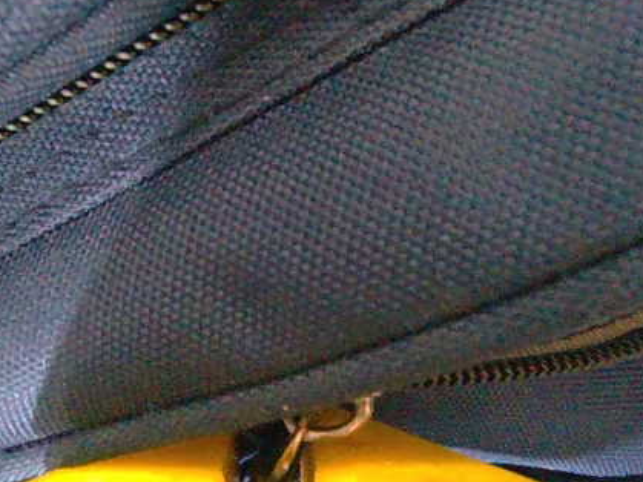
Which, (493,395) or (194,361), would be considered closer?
(194,361)

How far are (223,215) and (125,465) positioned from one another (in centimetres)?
3.3

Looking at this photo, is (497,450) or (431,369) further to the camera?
(497,450)

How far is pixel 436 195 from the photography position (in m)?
0.063

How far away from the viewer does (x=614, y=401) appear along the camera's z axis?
97 millimetres

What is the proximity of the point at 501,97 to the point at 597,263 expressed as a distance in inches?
0.74

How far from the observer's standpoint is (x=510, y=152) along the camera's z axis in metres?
0.061

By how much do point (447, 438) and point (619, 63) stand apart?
0.204ft

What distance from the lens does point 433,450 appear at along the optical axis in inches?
3.06

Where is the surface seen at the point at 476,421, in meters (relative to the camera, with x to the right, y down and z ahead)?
(0.024, 0.028, 0.096)

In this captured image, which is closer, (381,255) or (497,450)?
(381,255)

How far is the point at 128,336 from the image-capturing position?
69 millimetres

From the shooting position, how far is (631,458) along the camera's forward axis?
0.103 metres

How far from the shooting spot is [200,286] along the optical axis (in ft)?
0.220

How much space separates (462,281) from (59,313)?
47 millimetres

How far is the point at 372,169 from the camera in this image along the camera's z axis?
6.4 cm

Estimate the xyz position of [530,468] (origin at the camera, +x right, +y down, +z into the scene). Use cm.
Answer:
(3.4, 3.7, 10.3)

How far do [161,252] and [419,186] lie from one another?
0.097 ft

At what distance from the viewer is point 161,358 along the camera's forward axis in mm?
69

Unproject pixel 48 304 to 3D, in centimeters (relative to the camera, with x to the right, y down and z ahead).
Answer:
(-3.4, 0.8, 7.2)
